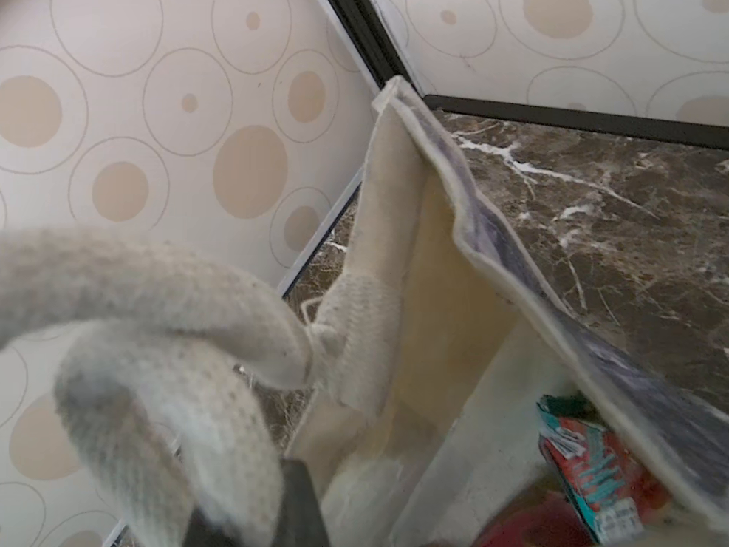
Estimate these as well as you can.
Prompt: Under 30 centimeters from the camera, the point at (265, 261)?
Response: no

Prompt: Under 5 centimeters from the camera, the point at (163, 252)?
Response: no

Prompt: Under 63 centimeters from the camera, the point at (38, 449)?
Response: yes

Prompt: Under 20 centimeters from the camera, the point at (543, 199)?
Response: no

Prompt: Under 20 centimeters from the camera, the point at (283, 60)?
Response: no

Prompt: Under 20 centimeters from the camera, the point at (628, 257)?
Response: no

